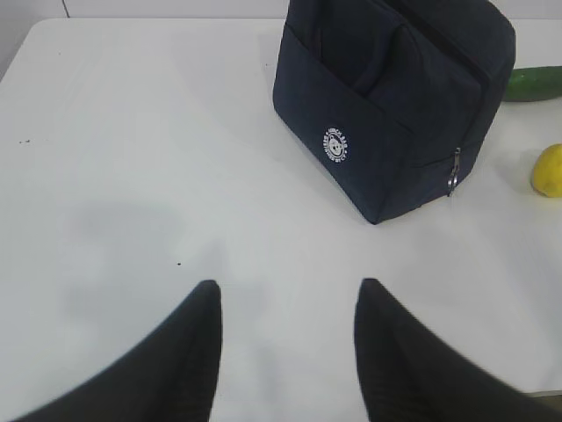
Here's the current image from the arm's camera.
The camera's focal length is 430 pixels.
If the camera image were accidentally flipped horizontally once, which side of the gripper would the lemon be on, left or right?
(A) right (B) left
B
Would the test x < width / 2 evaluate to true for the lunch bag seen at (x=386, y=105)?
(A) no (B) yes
A
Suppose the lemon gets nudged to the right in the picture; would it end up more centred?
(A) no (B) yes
A
